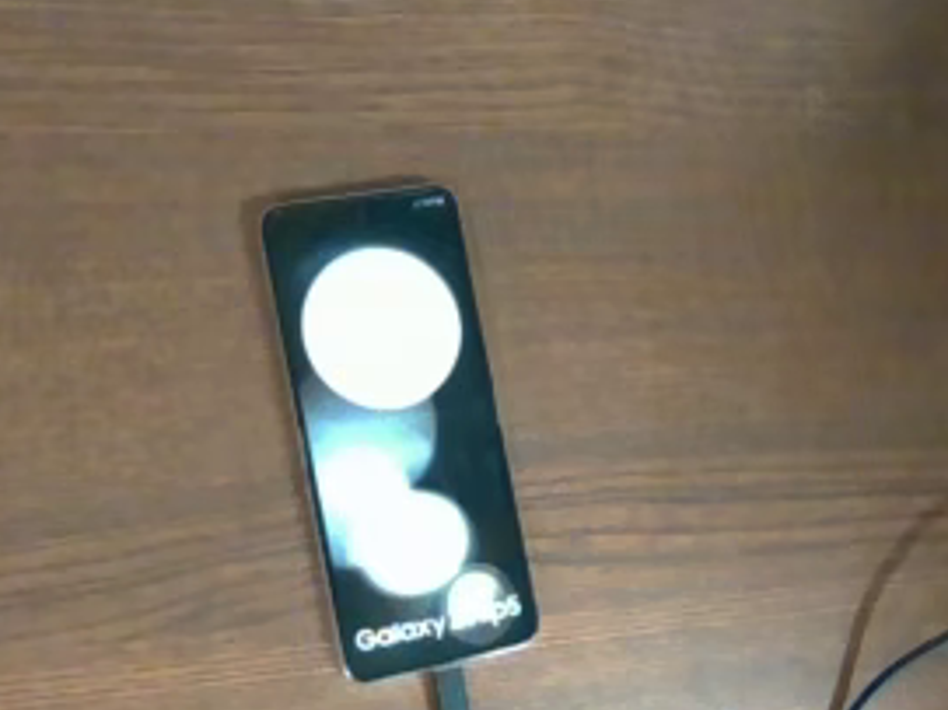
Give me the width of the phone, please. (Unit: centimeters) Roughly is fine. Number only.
7
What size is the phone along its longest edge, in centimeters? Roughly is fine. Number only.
17
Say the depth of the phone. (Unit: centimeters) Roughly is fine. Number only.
39
